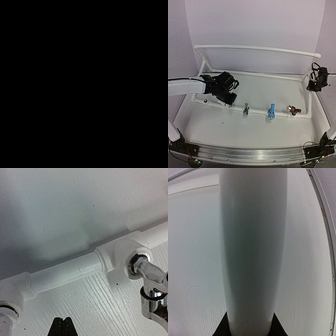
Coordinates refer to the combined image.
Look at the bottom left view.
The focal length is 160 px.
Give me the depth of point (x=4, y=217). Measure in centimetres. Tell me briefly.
The camera sees point (x=4, y=217) at a depth of 19.6 cm.
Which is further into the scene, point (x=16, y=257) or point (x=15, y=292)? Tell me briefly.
Of point (x=16, y=257) and point (x=15, y=292), the camera is farther from point (x=16, y=257).
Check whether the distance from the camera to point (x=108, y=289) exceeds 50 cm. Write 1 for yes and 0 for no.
0
